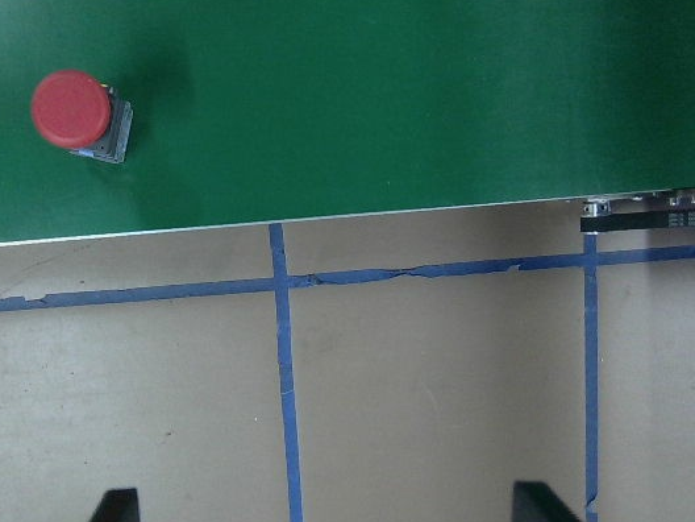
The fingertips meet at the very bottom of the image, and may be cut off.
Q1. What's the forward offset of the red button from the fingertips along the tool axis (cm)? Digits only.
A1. 16.2

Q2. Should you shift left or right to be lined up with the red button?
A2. left

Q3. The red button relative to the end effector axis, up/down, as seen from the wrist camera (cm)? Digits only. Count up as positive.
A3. +12.7

